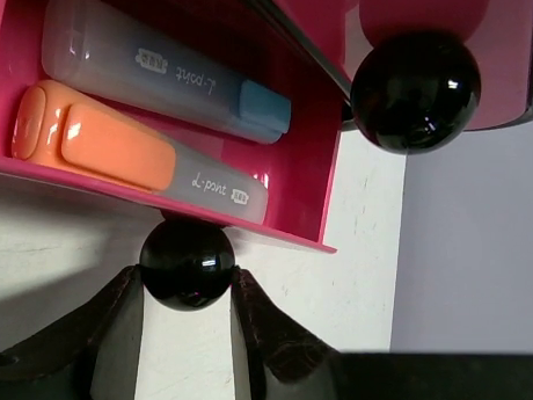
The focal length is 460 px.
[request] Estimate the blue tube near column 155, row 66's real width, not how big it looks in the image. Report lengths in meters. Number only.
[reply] 0.022
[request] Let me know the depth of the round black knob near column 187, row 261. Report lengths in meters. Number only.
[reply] 0.134
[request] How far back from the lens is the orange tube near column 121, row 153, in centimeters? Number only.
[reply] 12.4
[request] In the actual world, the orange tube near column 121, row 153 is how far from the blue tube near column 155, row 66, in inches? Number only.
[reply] 1.1
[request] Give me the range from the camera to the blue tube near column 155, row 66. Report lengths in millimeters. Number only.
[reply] 131
